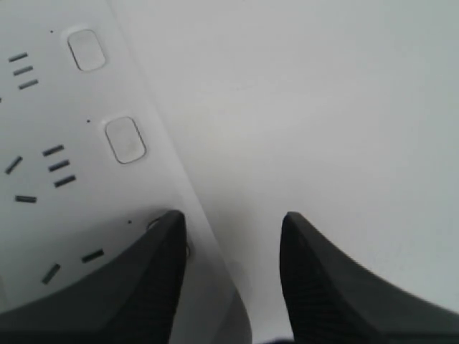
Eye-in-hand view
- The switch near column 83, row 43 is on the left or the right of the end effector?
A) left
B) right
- A
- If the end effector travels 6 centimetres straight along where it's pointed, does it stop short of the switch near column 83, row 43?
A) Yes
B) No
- B
